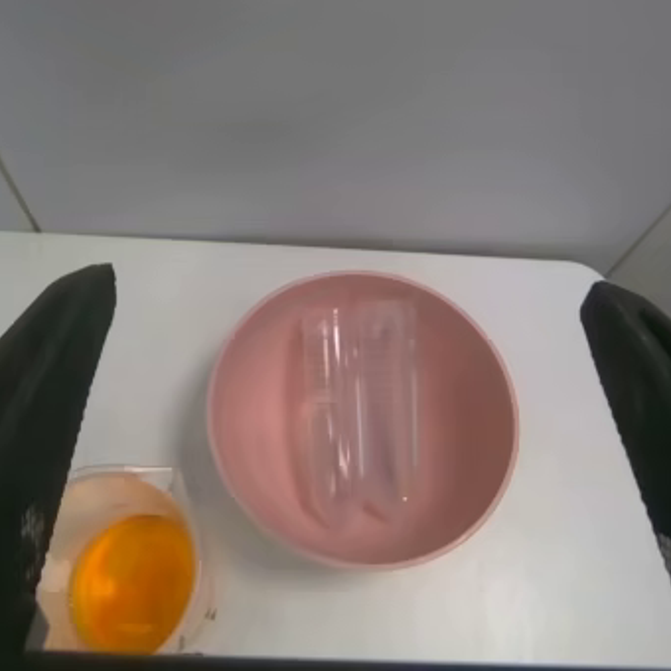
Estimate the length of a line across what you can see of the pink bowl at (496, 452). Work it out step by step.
Physical size: about 14.6 cm
Opposite edges: (208, 420), (516, 420)
Size in pixels = 516 - 208 = 308 px
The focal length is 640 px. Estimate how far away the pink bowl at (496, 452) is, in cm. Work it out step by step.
Depth = focal length * physical size / size in pixels = 640 * 14.6 / 308 = 30.3 cm
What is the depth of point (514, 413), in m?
0.30
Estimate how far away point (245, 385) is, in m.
0.33
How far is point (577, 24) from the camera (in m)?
0.27
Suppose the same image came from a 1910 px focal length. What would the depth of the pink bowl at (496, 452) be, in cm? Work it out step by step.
Depth = focal length * physical size / size in pixels = 1910 * 14.6 / 308 = 90.5 cm
